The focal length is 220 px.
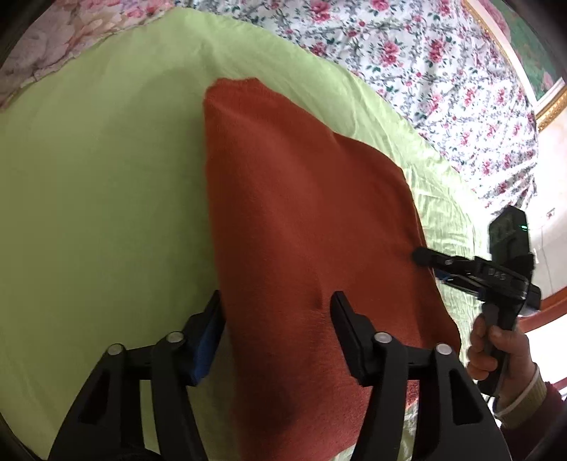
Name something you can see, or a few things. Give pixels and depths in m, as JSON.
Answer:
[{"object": "light green sheet", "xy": [99, 199], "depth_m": 0.125}]

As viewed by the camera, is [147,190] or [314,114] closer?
[147,190]

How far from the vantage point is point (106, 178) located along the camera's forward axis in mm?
132

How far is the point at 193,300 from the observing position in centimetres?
13.6

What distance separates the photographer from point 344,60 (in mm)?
307

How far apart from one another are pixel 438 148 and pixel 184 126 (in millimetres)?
561

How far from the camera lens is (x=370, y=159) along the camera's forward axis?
0.229m

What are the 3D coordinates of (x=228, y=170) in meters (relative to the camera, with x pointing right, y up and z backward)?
(-0.032, 0.042, -0.130)

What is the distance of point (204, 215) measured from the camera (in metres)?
0.161

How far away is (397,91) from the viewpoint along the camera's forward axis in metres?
0.334

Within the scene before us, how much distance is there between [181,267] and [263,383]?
0.094 meters

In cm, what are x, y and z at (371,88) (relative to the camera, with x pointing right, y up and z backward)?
(18.6, 30.0, -33.7)

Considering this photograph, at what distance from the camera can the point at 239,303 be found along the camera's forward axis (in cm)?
10.1

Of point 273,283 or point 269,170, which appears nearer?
point 273,283

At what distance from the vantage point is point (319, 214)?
0.535ft

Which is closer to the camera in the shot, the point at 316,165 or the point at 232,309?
the point at 232,309

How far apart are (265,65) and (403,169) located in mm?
289

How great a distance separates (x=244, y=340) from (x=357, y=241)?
124 millimetres
